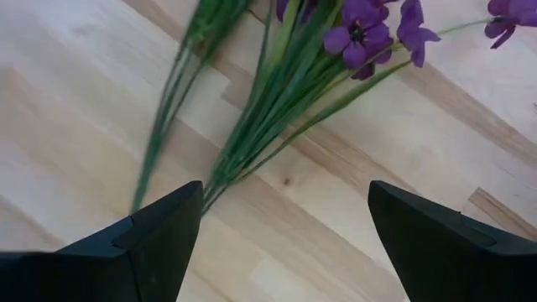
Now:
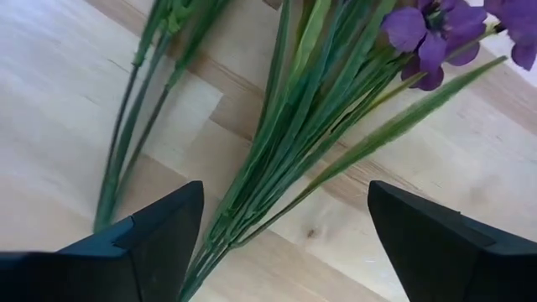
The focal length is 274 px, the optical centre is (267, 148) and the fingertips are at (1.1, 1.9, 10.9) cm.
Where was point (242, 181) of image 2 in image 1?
[237, 134]
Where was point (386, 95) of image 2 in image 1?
[335, 82]
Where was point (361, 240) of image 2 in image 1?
[323, 190]
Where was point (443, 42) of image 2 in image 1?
[362, 48]
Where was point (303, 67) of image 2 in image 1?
[278, 62]
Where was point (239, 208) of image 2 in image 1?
[234, 153]
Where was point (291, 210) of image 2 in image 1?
[270, 160]
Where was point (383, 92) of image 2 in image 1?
[333, 79]
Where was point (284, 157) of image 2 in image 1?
[264, 119]
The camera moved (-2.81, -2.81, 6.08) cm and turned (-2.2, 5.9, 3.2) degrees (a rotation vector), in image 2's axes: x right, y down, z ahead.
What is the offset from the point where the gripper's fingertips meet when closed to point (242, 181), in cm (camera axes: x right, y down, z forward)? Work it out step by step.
In image 1: (237, 134)
Lens distortion: small
With the camera's turn undone = (237, 134) rotated by (2.2, -5.9, -3.2) degrees = (207, 126)
Shift in y = 126 − 181 = -55 px
Pixels from centre = 126 − 148 = -22 px
Depth = (focal length × move down − pixels from centre × move ahead) / shift = (274 × (-2.81) − (-22) × 6.08) / (-55) = (-769.94 − (-133.76)) / (-55) = -636.18 / (-55) = 11.6 cm
Right of the camera = (x − centre x) × depth / focal length = (242 − 267) × 11.6 / 274 = -1.1 cm
Down from the camera = (y − centre y) × depth / focal length = (181 − 148) × 11.6 / 274 = 1.4 cm
From the fingertips = (right, down, depth) − fingertips = (-1.1, 1.4, 11.6) − (1.1, 1.9, 10.9) = (-2.2, -0.5, 0.7) cm
Between the fingers? maybe
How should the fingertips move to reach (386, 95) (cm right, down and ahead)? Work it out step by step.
In image 1: (335, 82)
Lens distortion: small
With the camera's turn undone = (335, 82) rotated by (2.2, -5.9, -3.2) degrees = (302, 69)
Shift in x = 302 − 386 = -84 px
Pixels from centre = 302 − 267 = 35 px
Depth = (focal length × move right − pixels from centre × move ahead) / shift = (274 × (-2.81) − 35 × 6.08) / (-84) = (-769.94 − 212.8) / (-84) = -982.74 / (-84) = 11.7 cm
Right of the camera = (x − centre x) × depth / focal length = (386 − 267) × 11.7 / 274 = 5.1 cm
Down from the camera = (y − centre y) × depth / focal length = (95 − 148) × 11.7 / 274 = -2.3 cm
From the fingertips = (right, down, depth) − fingertips = (5.1, -2.3, 11.7) − (1.1, 1.9, 10.9) = (4.0, -4.2, 0.8) cm
Between the fingers? no
